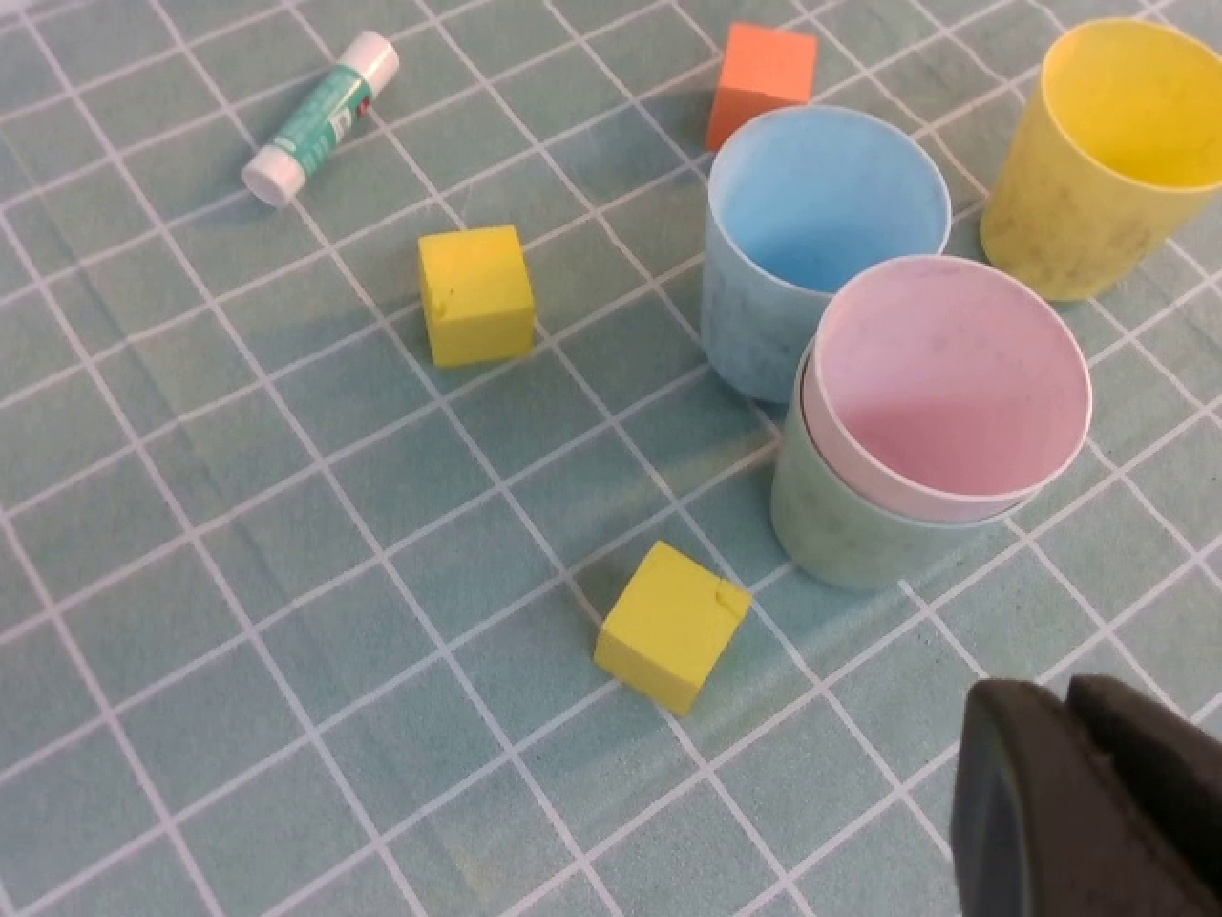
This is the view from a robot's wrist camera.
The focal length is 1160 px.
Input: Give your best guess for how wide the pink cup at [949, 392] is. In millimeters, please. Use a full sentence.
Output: Side to side, the width of the pink cup at [949, 392] is about 76 mm.
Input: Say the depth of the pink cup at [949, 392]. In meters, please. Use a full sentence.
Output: The pink cup at [949, 392] is at a depth of 0.369 m.
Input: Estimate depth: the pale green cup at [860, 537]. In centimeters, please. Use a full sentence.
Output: The distance between the lens and the pale green cup at [860, 537] is 34.2 cm.
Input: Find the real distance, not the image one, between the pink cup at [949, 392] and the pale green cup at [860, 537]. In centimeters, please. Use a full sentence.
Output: The pink cup at [949, 392] and the pale green cup at [860, 537] sit about 6.2 cm from each other.
